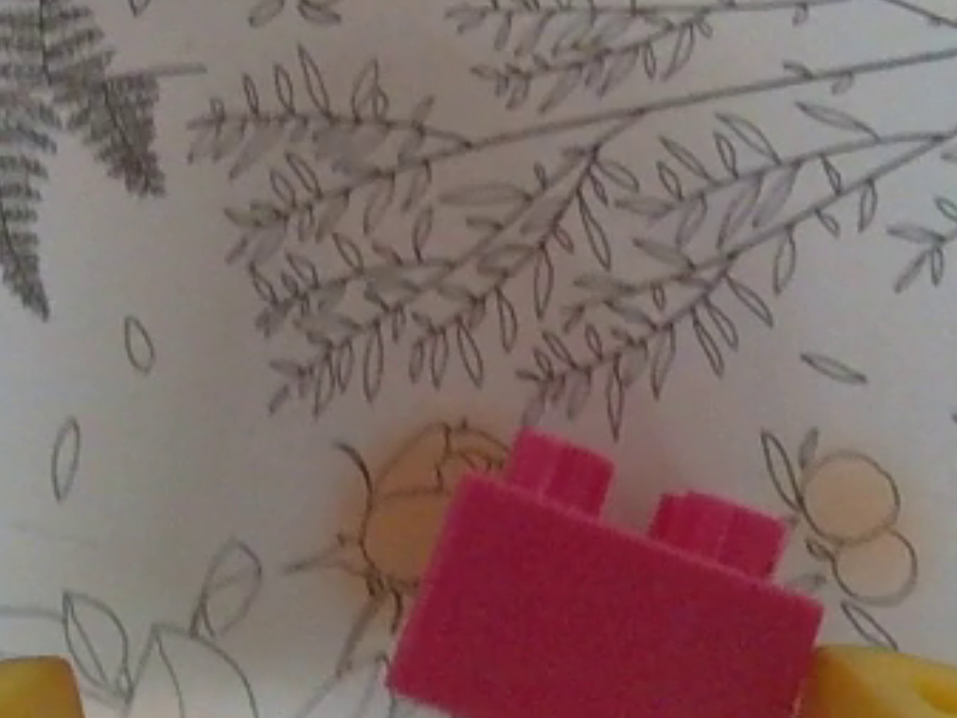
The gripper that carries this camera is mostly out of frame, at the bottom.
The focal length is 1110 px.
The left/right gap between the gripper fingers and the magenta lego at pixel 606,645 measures 1.4 centimeters to the right.
